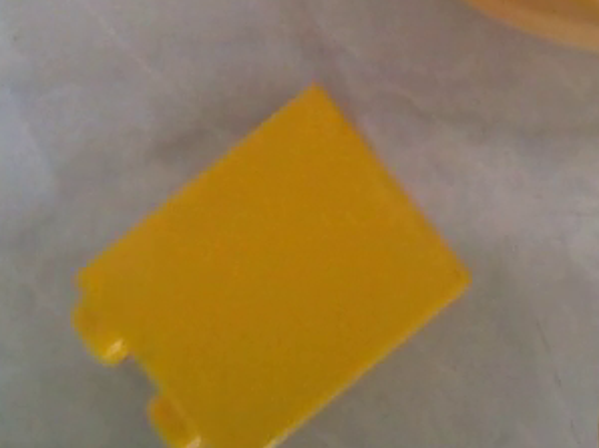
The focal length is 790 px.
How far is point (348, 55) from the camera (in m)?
0.129
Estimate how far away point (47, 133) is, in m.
0.126
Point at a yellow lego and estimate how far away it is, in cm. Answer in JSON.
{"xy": [272, 278], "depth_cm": 9.8}
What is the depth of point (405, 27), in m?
0.129
